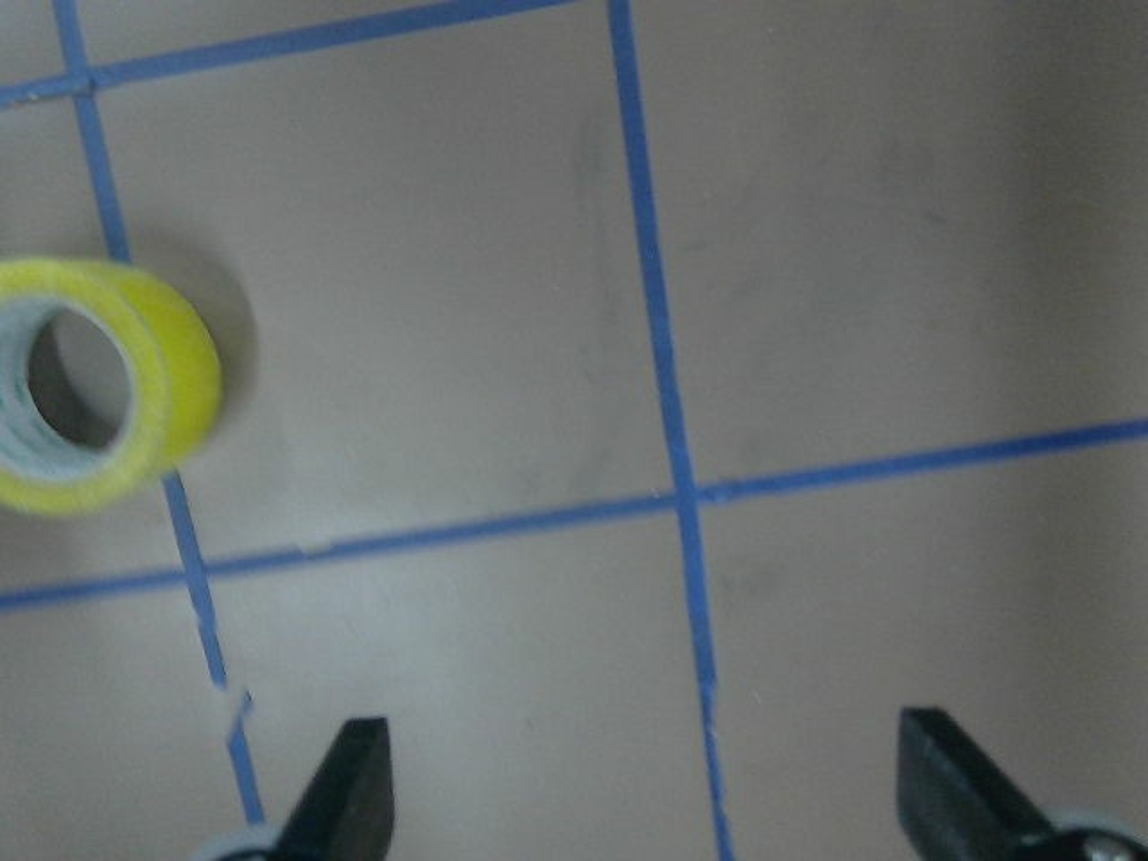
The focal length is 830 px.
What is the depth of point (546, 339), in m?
0.39
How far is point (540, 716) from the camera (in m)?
0.43
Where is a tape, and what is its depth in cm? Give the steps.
Pixel: (49, 474)
Edge pixels: (110, 262), (110, 501)
Size in the image = 501 − 262 = 239 px
True size ≈ 10.3 cm
Distance from the camera = focal length × true size ÷ size in the image = 830 × 10.3 ÷ 239 = 35.8 cm
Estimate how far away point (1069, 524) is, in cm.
40.4
